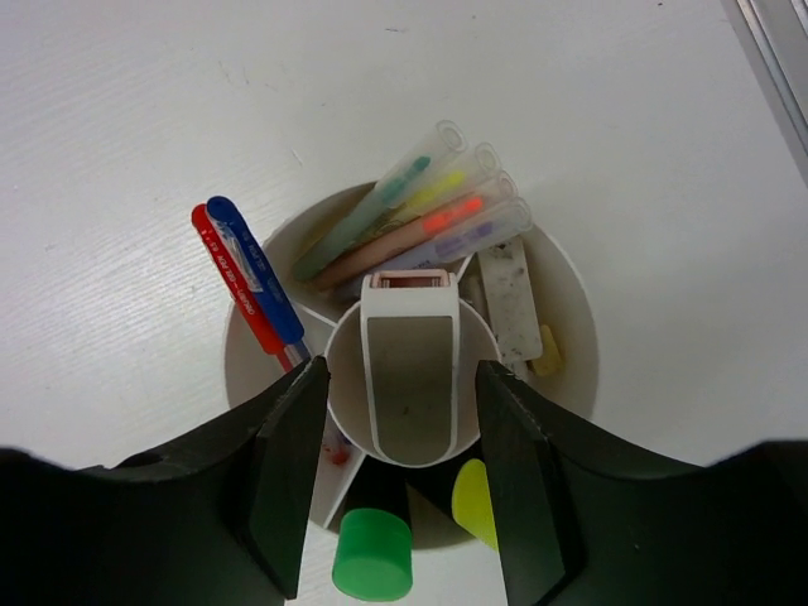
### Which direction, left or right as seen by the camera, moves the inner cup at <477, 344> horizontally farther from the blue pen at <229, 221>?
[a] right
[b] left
a

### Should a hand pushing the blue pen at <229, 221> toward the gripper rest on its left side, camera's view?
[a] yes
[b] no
a

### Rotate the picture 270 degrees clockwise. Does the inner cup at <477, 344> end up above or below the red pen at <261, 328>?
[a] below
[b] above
b

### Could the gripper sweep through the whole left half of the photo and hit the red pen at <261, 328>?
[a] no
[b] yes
b

